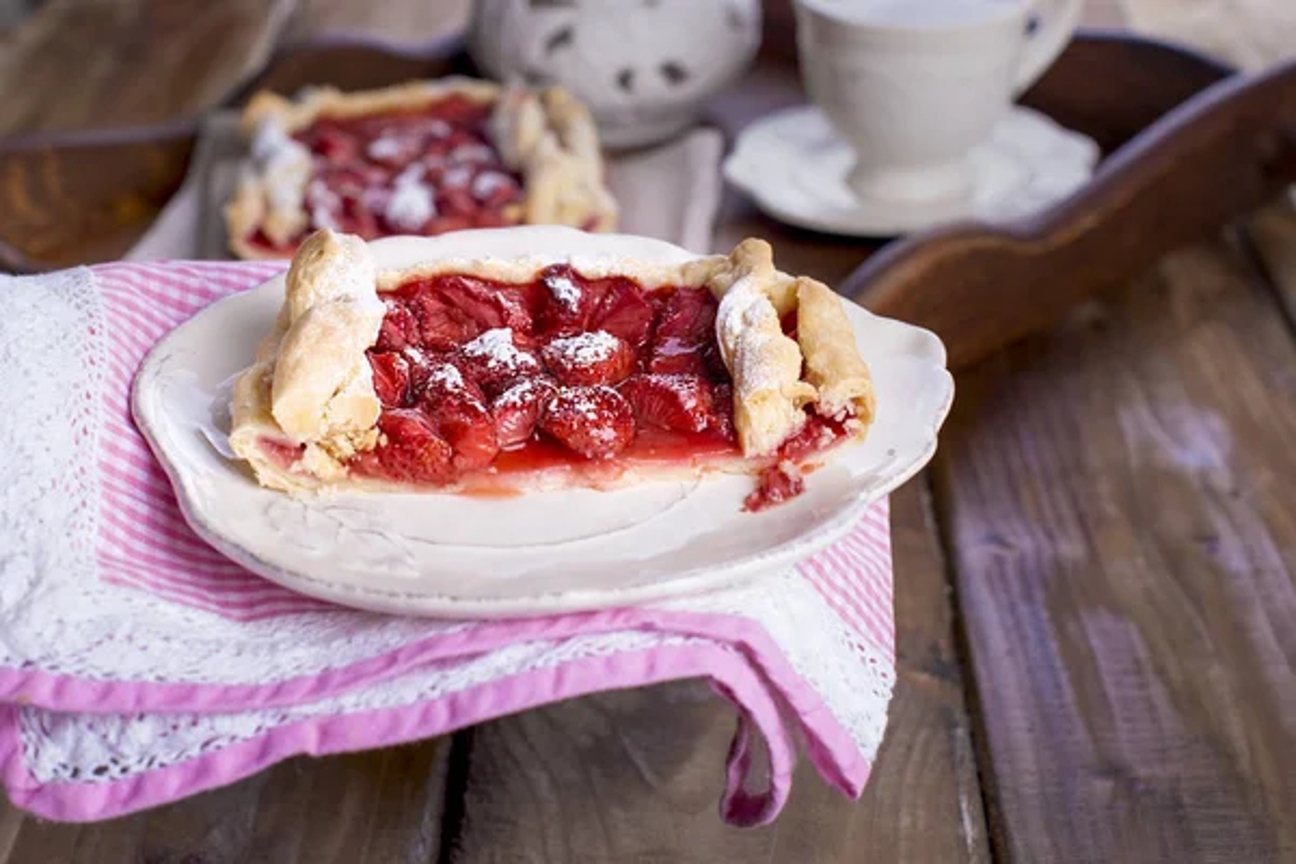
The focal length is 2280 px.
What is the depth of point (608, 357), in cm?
69.9
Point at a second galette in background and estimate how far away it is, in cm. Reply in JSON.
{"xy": [415, 165], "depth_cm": 101.4}
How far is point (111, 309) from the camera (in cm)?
72.2
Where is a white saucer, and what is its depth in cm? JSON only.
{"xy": [523, 525], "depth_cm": 65.0}
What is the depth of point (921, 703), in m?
0.741
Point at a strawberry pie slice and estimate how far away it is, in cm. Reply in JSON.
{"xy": [547, 372], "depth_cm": 70.0}
